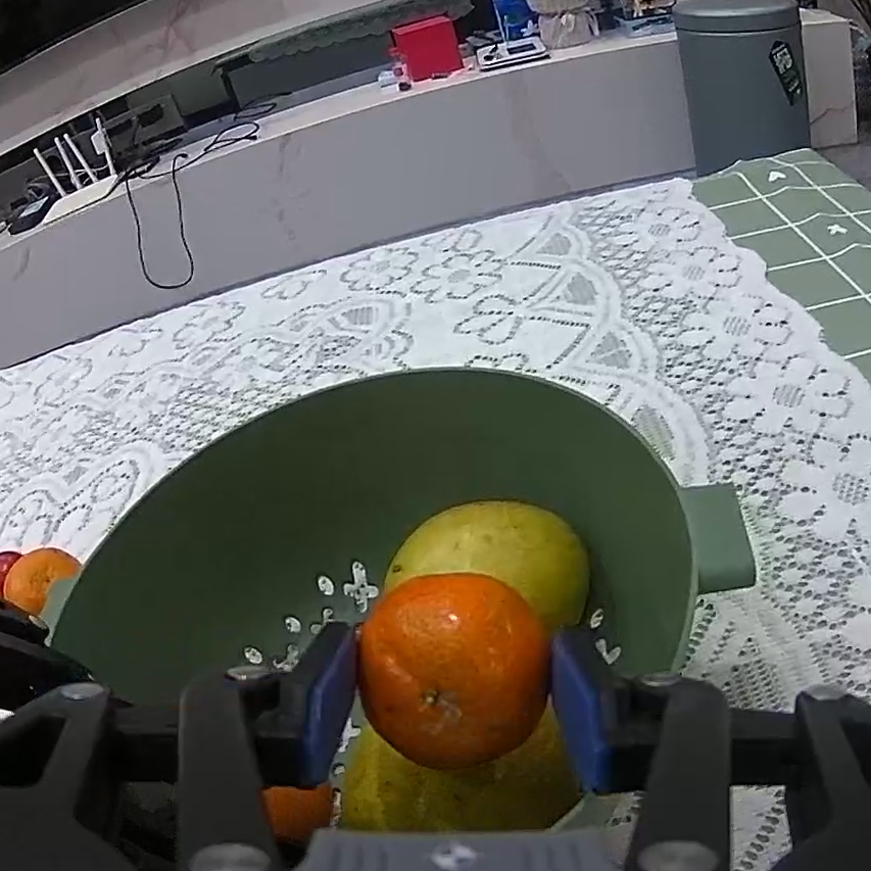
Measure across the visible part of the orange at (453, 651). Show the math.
Physical span ≈ 3.9 cm
Edge pixels: (453, 573), (453, 769)
Apparent span = 769 − 573 = 196 px
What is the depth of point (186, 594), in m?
0.27
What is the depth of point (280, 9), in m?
1.49
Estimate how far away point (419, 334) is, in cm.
45.7
